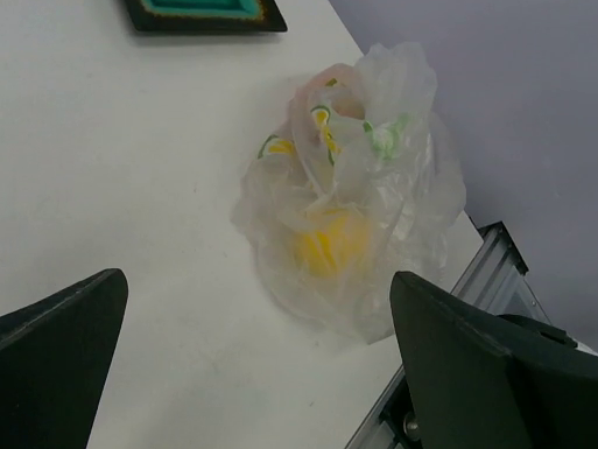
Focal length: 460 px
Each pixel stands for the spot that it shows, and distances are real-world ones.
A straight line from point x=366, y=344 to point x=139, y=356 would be 25.6 cm long.
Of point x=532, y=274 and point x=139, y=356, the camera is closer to point x=139, y=356.
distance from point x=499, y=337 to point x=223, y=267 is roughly 36.1 cm
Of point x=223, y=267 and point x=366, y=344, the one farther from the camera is point x=366, y=344.
